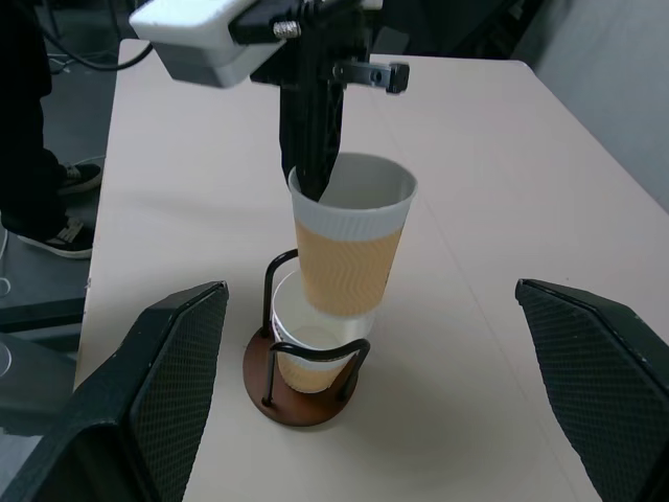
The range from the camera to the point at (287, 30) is 0.147 meters.
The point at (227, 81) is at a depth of 0.156 meters.
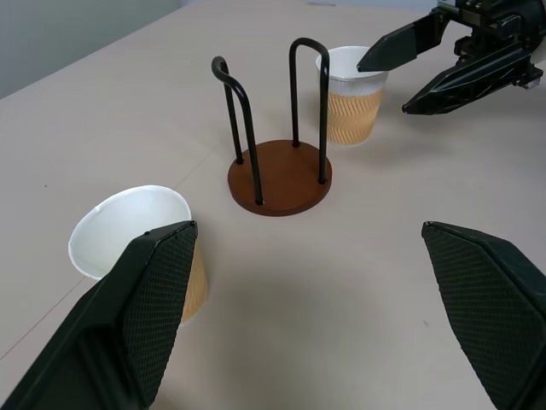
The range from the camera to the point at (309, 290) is 0.254 meters.
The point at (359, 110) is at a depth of 0.328 meters.
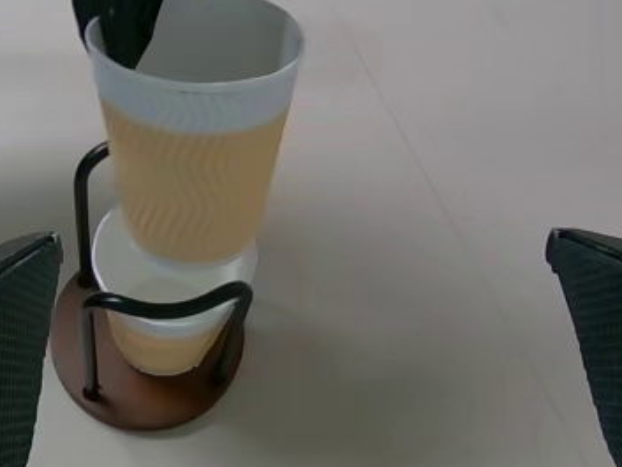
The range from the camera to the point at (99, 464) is 0.331 meters.
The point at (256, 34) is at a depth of 0.242 meters.
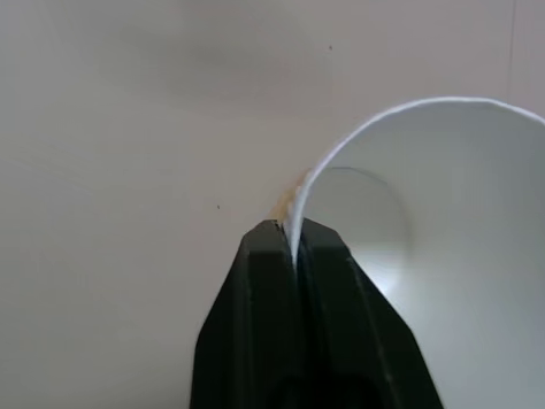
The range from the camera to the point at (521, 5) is 0.252 meters.
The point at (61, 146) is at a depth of 0.145 meters.
